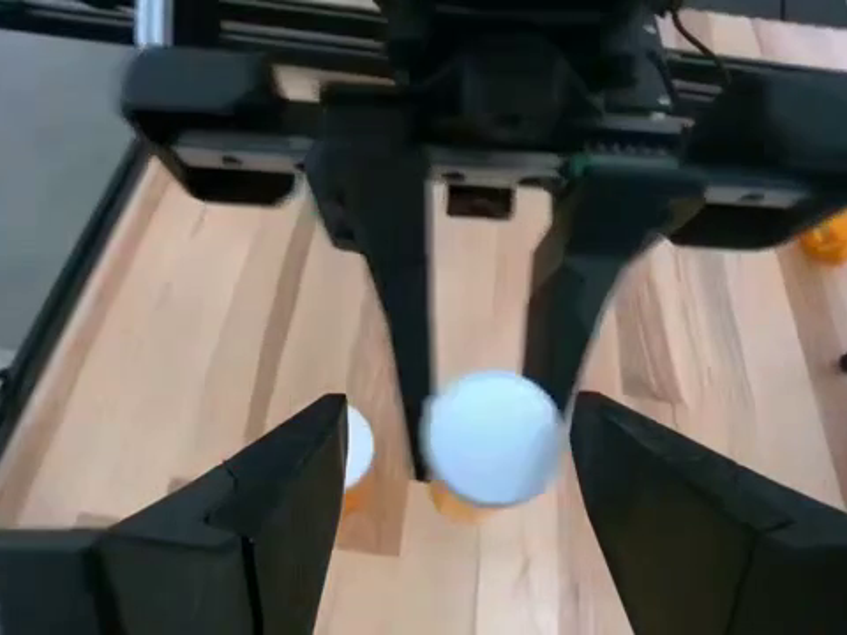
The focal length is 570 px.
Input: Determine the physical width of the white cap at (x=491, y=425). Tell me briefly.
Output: The physical width of the white cap at (x=491, y=425) comes out to 26mm.
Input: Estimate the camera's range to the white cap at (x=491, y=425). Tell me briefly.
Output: The white cap at (x=491, y=425) is at a depth of 109mm.
